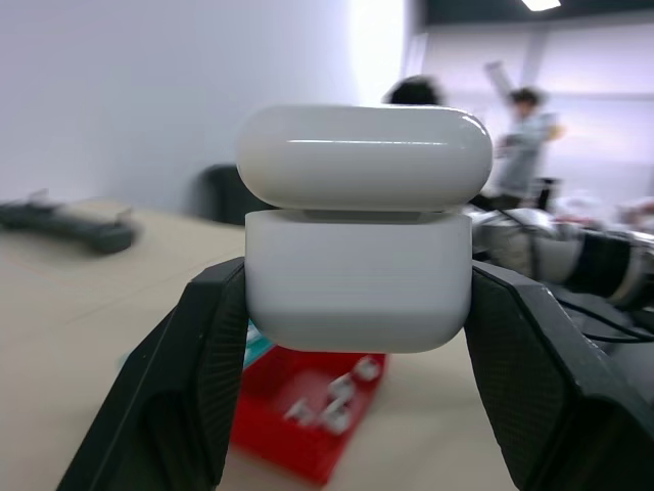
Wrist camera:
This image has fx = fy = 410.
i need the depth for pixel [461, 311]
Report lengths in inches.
Around 3.3 in.

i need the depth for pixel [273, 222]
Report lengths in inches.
Around 3.4 in.

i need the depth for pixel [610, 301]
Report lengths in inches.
Around 13.8 in.

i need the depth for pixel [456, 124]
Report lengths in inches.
Around 3.1 in.

